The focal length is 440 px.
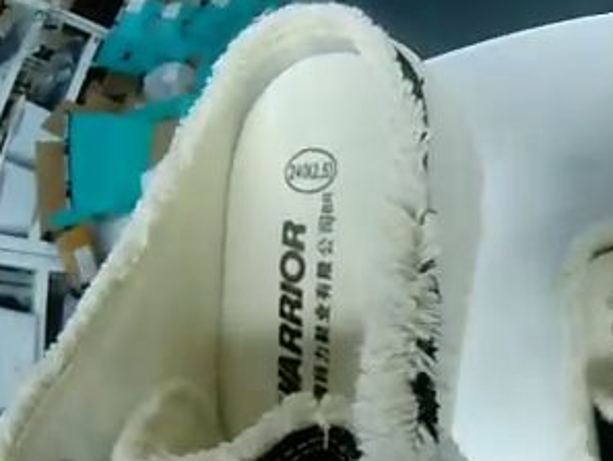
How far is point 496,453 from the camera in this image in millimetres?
244

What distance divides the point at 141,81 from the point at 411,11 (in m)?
2.04

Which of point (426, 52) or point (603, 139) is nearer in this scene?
point (603, 139)

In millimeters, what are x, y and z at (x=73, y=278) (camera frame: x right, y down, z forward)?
(-1066, 140, 1770)

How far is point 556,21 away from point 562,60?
0.599 feet

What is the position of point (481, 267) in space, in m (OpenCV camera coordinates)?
(0.123, 0.024, 0.289)

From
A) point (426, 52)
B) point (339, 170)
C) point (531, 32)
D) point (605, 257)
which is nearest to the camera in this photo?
point (339, 170)

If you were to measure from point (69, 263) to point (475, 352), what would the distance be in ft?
5.81

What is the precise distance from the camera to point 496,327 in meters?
0.27

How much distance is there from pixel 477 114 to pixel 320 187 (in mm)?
159

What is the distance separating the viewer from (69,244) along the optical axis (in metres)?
1.61

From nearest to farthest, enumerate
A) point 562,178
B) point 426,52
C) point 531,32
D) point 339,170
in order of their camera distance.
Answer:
point 339,170, point 531,32, point 562,178, point 426,52

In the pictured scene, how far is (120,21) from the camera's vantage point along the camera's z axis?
5.999ft

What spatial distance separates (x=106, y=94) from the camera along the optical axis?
2.00 metres

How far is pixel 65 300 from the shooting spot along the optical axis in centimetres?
182.5

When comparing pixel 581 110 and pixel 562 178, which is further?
pixel 562 178

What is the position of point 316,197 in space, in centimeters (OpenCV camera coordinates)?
(0.3, -0.9, 11.8)

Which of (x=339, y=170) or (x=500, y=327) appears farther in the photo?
(x=500, y=327)

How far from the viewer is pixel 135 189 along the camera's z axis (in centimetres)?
148.9

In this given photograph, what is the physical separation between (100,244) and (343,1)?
1543mm

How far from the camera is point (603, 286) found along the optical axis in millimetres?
202

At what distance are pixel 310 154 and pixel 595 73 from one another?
168 millimetres

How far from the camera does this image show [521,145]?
263mm
